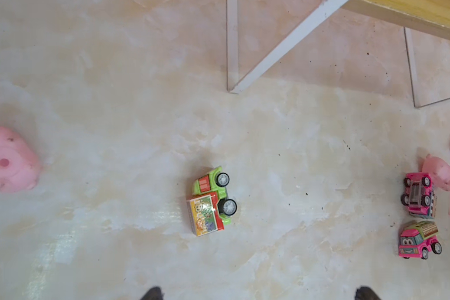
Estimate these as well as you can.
[INFO] width across the pink truck @ column 419, row 236: 0.045 m.
[INFO] range to the pink truck @ column 419, row 236: 0.343 m.
